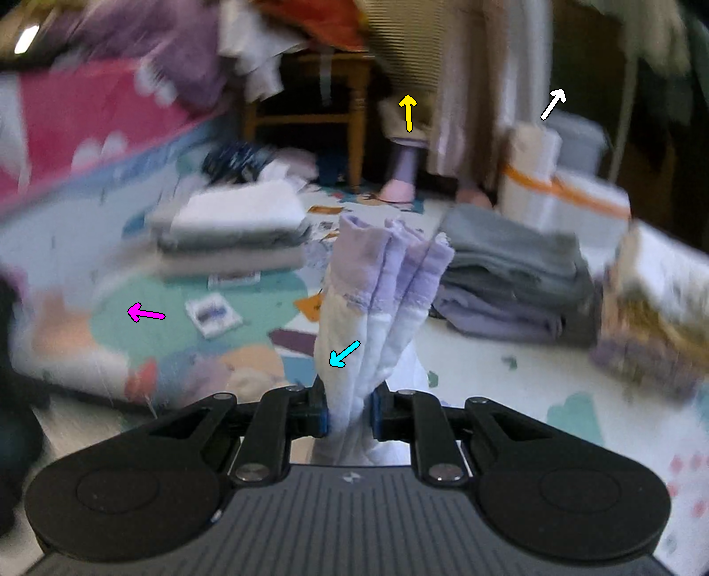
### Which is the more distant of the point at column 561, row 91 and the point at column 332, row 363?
the point at column 561, row 91

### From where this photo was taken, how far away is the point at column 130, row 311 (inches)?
about 16.3 in

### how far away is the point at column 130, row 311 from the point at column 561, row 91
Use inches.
about 57.7 in

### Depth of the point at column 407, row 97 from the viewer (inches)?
about 36.6 in

